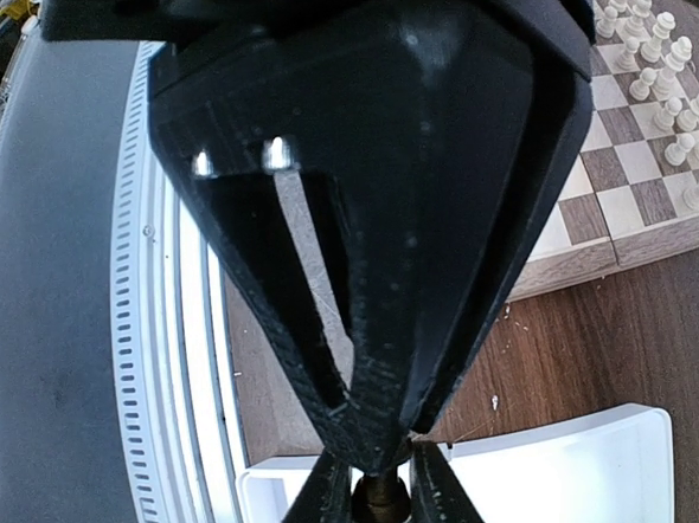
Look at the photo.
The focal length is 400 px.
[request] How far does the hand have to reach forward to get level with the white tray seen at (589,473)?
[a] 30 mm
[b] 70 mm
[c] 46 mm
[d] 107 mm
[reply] [b]
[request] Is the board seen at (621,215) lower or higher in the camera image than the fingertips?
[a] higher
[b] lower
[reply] [a]
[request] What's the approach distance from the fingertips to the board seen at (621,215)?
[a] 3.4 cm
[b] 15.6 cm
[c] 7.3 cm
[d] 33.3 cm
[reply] [b]
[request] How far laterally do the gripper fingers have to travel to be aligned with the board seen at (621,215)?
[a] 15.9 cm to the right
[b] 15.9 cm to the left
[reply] [a]
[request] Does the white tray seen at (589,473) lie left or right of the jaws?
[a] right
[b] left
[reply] [a]
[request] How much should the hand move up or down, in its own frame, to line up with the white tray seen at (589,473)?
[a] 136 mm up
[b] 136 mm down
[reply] [b]
